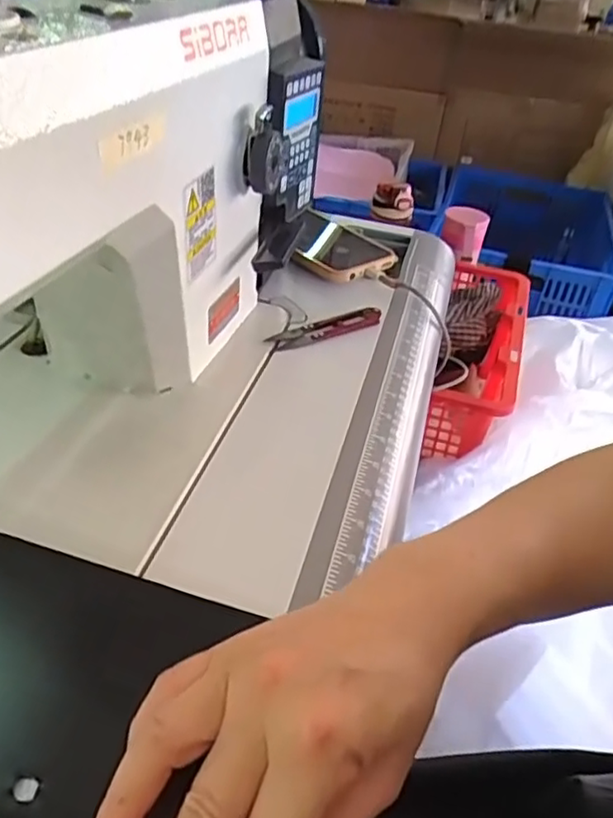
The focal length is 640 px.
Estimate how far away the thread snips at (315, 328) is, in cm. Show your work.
Opposite edges: (267, 342), (380, 310)
True size ≈ 9.4 cm
Size in the image = √((380 - 267)² + (342 - 310)²) = 117 px
Depth = focal length × true size / size in the image = 640 × 9.4 / 117 = 51.4 cm
